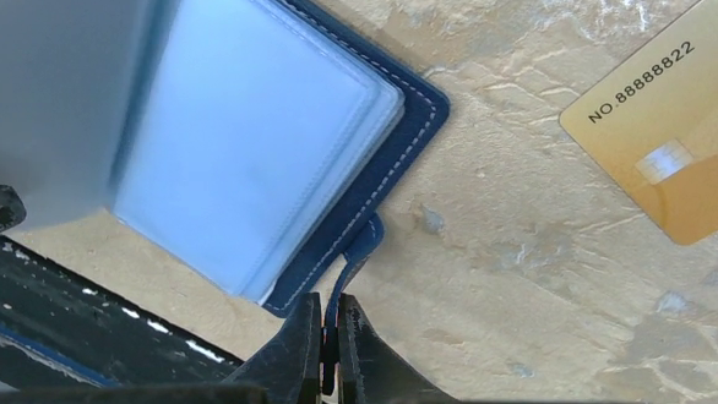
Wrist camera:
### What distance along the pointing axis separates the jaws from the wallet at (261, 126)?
I'd say 1.1 inches.

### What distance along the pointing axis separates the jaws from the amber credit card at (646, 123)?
I'd say 0.7 inches.

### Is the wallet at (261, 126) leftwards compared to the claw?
yes

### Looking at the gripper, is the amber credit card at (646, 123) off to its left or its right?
Confirmed: right.

